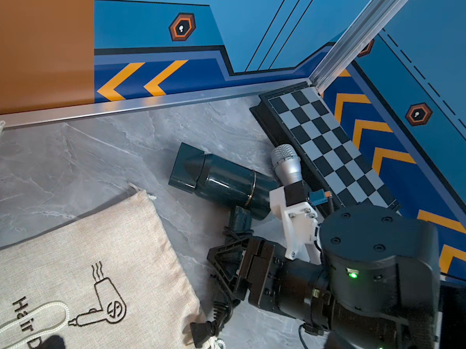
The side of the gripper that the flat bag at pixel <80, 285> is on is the left.
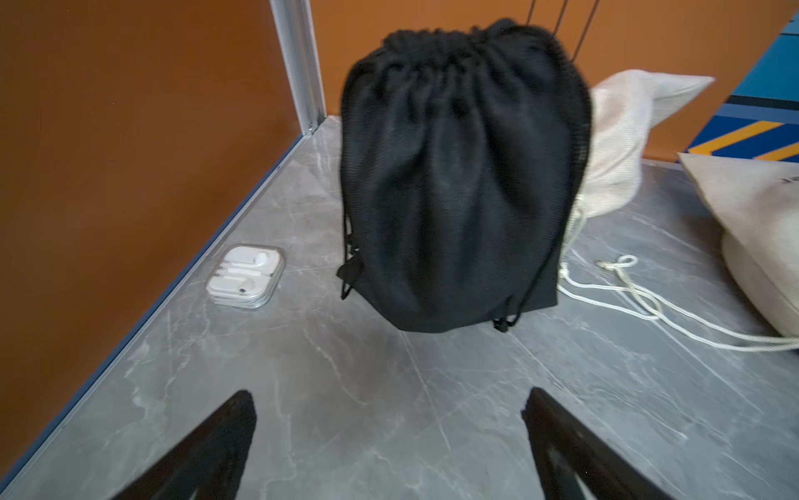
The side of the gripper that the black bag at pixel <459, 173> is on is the right.
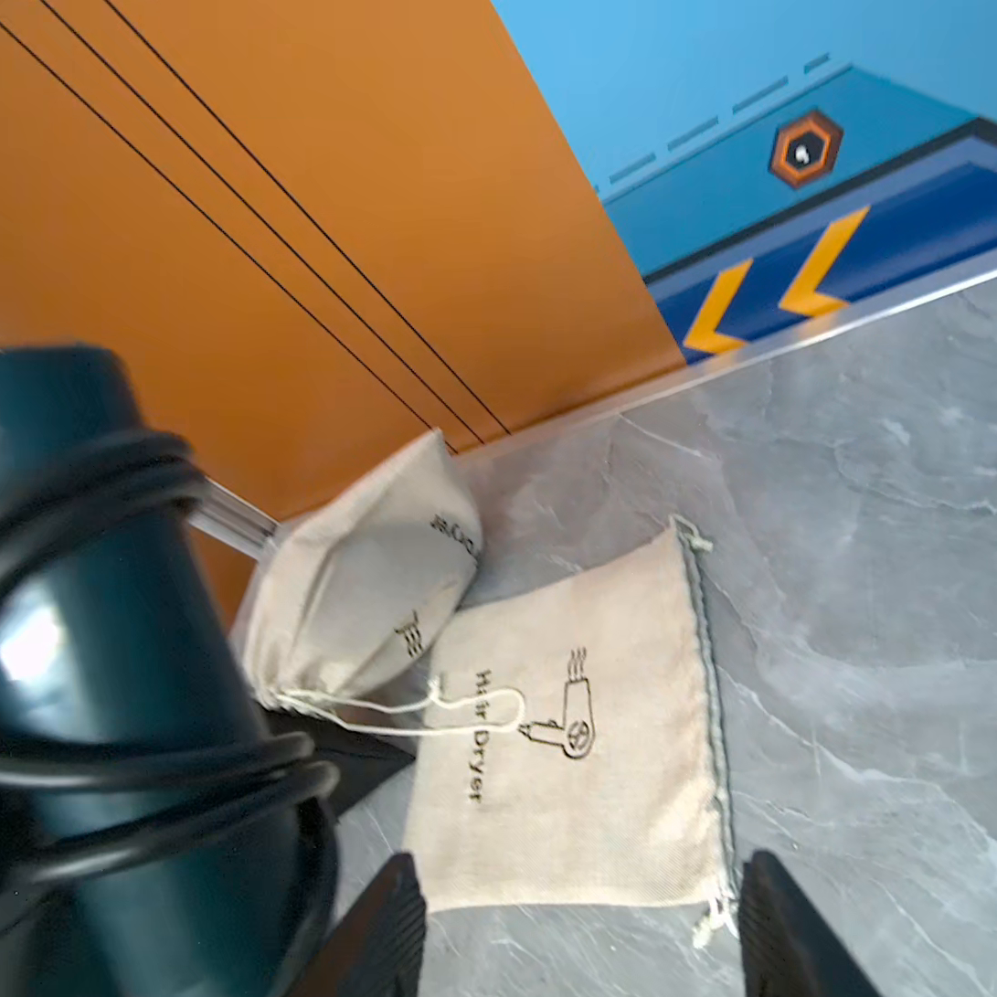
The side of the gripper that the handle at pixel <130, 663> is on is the left.
